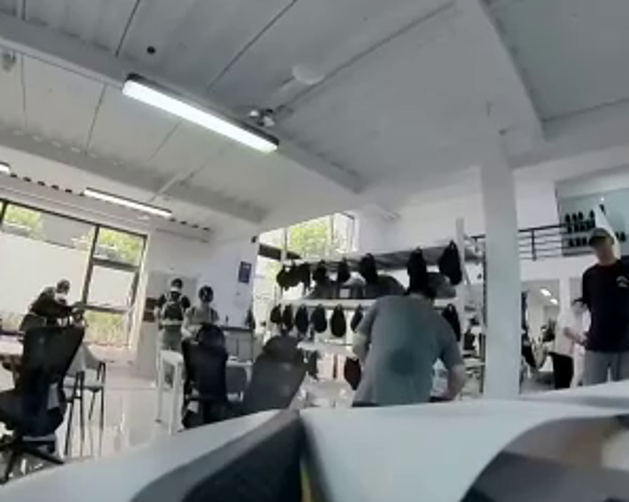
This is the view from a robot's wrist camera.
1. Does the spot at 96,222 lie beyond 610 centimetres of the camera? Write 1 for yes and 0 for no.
0
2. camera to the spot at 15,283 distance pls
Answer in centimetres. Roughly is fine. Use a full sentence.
In this image, the depth of the spot at 15,283 is roughly 347 centimetres.
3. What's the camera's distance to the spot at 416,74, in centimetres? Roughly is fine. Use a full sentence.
The distance between the lens and the spot at 416,74 is 196 centimetres.
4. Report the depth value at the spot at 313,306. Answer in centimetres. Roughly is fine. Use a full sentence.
From the lens, the spot at 313,306 is about 293 centimetres away.
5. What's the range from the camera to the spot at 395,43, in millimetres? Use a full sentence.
Looking through the camera, the spot at 395,43 is about 1727 millimetres away.
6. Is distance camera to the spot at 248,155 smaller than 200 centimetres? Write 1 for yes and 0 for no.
0
